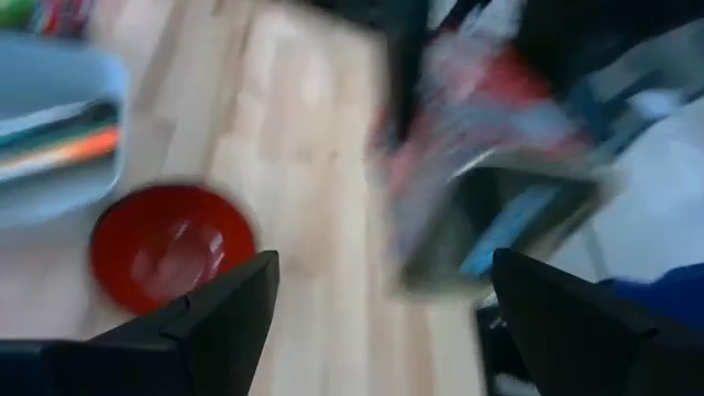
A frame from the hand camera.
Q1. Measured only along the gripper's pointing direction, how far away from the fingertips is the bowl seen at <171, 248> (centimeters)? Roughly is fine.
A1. 16

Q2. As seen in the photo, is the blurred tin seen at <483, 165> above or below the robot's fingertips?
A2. above

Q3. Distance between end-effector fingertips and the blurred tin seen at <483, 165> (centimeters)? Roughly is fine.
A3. 4

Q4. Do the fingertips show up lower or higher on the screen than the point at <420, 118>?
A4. lower

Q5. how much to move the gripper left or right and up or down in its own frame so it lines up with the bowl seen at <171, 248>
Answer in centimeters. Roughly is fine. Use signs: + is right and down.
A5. [-16, 8]

